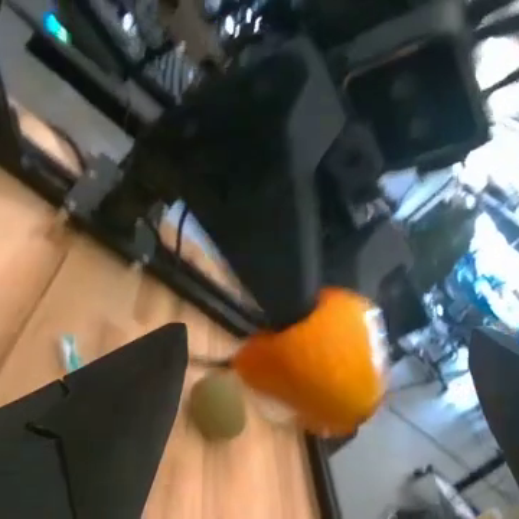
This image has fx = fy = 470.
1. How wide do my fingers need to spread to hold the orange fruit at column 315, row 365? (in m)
0.024 metres.
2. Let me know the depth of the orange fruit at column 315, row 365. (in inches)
3.8 inches.
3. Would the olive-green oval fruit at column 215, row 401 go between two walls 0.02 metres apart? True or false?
False.
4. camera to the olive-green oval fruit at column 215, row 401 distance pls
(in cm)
48.3 centimetres.
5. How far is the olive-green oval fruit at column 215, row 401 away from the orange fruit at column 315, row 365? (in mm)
415 millimetres.
